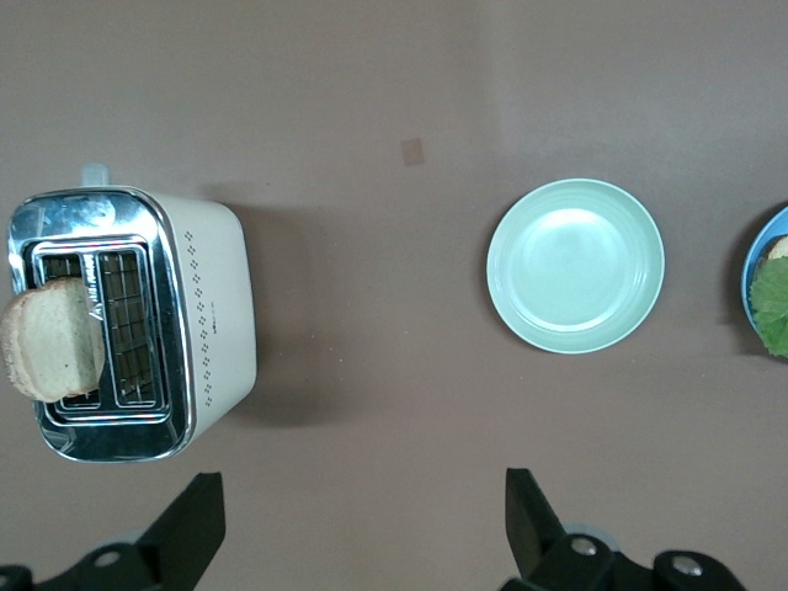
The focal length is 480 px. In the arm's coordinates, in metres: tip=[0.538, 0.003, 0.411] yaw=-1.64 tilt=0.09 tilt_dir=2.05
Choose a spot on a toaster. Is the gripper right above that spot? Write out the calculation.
Toaster: at (160, 259)
Going straight down, the gripper lands at: (416, 304)
Offset right in the picture ≈ -0.209 m
Offset up in the picture ≈ 0.069 m
Picture right, in the arm's axes = (cos(yaw), sin(yaw)) = (cos(-1.64), sin(-1.64)) = (-0.069, -0.998)
Picture up, in the arm's axes = (-sin(yaw), cos(yaw)) = (0.998, -0.069)
Move = offset right × picture right + offset up × picture up = -0.209 × (-0.069, -0.998) + 0.069 × (0.998, -0.069) = (0.083, 0.204) m
Target = tip + move = (0.538, 0.003) + (0.083, 0.204) = (0.621, 0.207) m
Length of the move = √(0.083² + 0.204²) = 0.220 m
Lined up (within 0.02 m)? 0.220 ≥ 0.02, so no
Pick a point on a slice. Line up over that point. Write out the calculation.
Slice: at (51, 337)
Going straight down, the gripper lands at: (416, 304)
Offset right in the picture ≈ -0.299 m
Offset up in the picture ≈ 0.005 m, ignoring height (the point only appears below the landing spot because of the viewpoint)
Picture right, in the arm's axes = (cos(yaw), sin(yaw)) = (cos(-1.64), sin(-1.64)) = (-0.069, -0.998)
Picture up, in the arm's axes = (-sin(yaw), cos(yaw)) = (0.998, -0.069)
Move = offset right × picture right + offset up × picture up = -0.299 × (-0.069, -0.998) + 0.005 × (0.998, -0.069) = (0.026, 0.298) m
Target = tip + move = (0.538, 0.003) + (0.026, 0.298) = (0.564, 0.301) m
Length of the move = √(0.026² + 0.298²) = 0.299 m
Already lined up (within 0.02 m)? 0.299 ≥ 0.02, so no
